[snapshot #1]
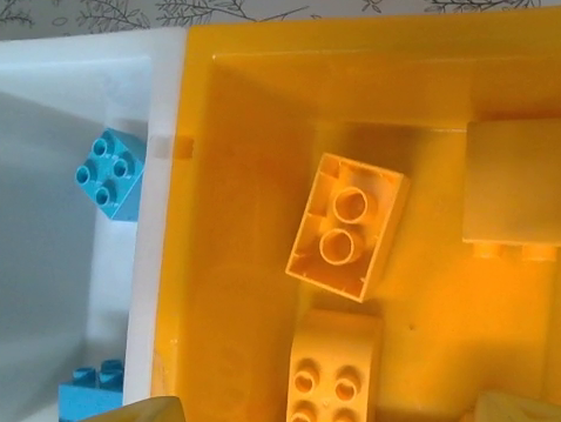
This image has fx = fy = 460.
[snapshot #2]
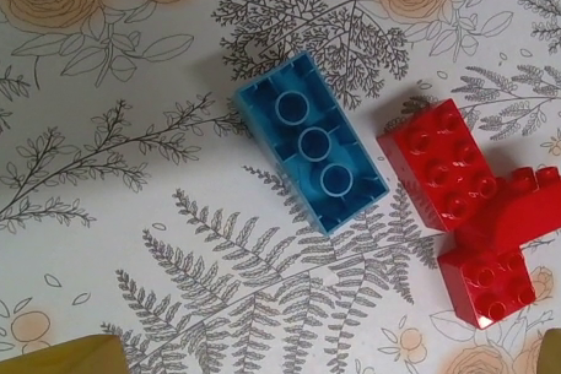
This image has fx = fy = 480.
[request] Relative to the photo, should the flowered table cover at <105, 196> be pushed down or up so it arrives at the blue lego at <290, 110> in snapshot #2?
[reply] up
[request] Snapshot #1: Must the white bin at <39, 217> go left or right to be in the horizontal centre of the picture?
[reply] right
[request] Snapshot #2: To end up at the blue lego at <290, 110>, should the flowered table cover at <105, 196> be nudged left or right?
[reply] right
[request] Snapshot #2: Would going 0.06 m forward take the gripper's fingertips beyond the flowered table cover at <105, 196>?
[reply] no
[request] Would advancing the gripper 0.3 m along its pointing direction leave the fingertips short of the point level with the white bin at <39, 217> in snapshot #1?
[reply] no
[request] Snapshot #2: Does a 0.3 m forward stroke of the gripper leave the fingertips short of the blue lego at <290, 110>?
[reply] no
